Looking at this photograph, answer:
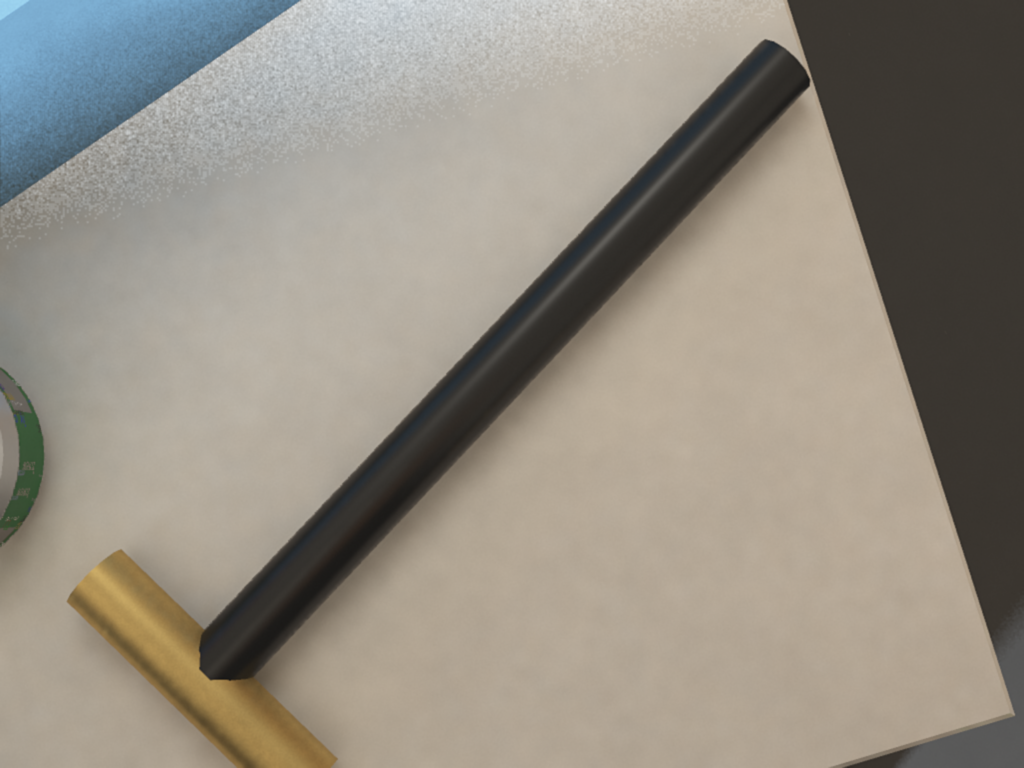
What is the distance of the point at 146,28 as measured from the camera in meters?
0.47

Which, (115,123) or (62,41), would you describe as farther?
(115,123)

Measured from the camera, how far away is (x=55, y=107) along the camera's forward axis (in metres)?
0.48

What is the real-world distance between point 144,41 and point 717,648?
30.0 cm

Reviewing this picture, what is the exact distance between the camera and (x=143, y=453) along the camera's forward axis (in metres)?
0.52

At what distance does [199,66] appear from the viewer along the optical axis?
0.53 m

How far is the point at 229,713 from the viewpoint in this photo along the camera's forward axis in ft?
1.60

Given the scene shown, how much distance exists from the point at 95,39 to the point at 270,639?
0.21 m

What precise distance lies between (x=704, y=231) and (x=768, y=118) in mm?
48

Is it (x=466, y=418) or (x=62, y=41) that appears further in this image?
(x=466, y=418)

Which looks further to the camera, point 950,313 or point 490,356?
point 950,313

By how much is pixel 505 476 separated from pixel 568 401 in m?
0.04

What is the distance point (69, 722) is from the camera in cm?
51.3

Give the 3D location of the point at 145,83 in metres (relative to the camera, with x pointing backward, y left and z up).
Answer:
(-0.511, 0.136, 0.111)

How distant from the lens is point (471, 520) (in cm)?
51.7

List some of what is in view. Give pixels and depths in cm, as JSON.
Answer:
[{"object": "hammer", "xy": [421, 443], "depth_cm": 49.4}]

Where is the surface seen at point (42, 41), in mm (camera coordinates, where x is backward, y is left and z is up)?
(-437, 149, 108)

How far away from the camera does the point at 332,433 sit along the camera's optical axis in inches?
20.47
